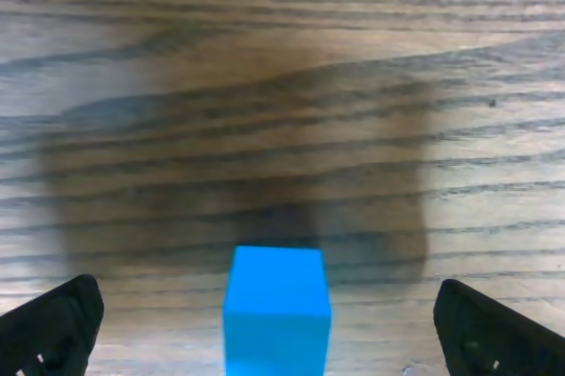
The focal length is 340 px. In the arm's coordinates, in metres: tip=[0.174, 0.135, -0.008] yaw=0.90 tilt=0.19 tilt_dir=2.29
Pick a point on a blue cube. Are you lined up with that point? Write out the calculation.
Blue cube: pixel (276, 303)
Spot straight below the gripper: (269, 292)
Error right in the image ≈ 0.002 m
Error up in the image ≈ 0.008 m (measured in the arm's xy plane; from this camera angle, the point appears below the landing spot)
Image right, in the arm's axes = (cos(yaw), sin(yaw)) = (cos(0.90), sin(0.90)) = (0.622, 0.783)
Image up, in the arm's axes = (-sin(yaw), cos(yaw)) = (-0.783, 0.622)
Move = error right × image right + error up × image up = 0.002 × (0.622, 0.783) + 0.008 × (-0.783, 0.622) = (-0.005, 0.007) m
Target = tip + move = (0.174, 0.135) + (-0.005, 0.007) = (0.169, 0.142) m
Length of the move = √((-0.005)² + 0.007²) = 0.009 m
Lined up (within 0.02 m)? 0.009 < 0.02, so yes
